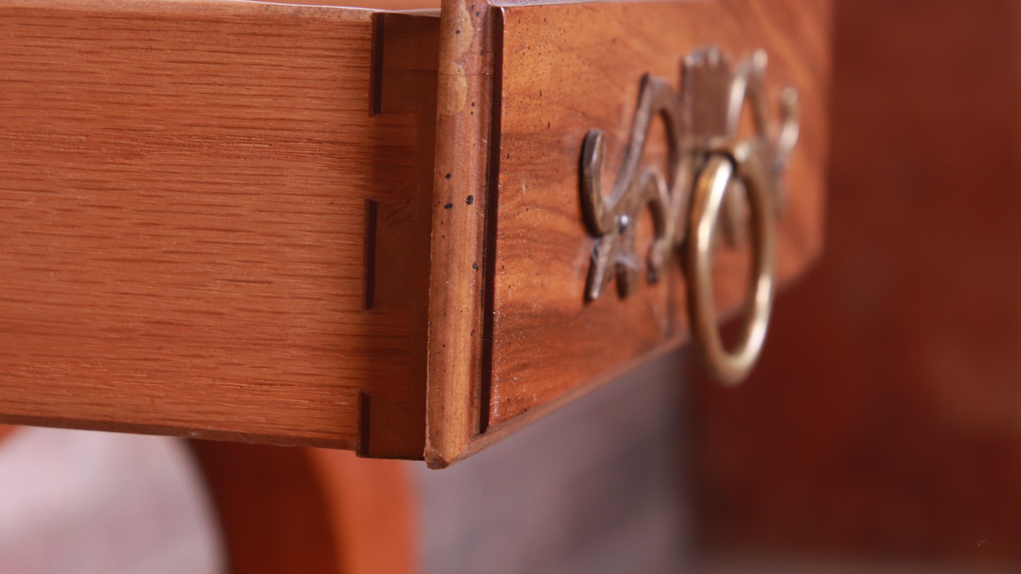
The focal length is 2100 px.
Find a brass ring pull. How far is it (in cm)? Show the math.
Pixel: (706, 253)
Edge pixels: (727, 384), (732, 140)
Apparent size = √((732 − 727)² + (384 − 140)²) = 244 px
Actual size ≈ 5.5 cm
Distance = focal length × actual size / apparent size = 2100 × 5.5 / 244 = 47.3 cm
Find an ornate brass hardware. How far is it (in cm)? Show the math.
Pixel: (708, 200)
Edge pixels: (706, 367), (708, 47)
Apparent size = √((708 − 706)² + (367 − 47)²) = 320 px
Actual size ≈ 7.1 cm
Distance = focal length × actual size / apparent size = 2100 × 7.1 / 320 = 46.6 cm
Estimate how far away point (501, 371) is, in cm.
39.1
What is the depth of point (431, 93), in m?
0.383
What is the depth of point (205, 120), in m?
0.389
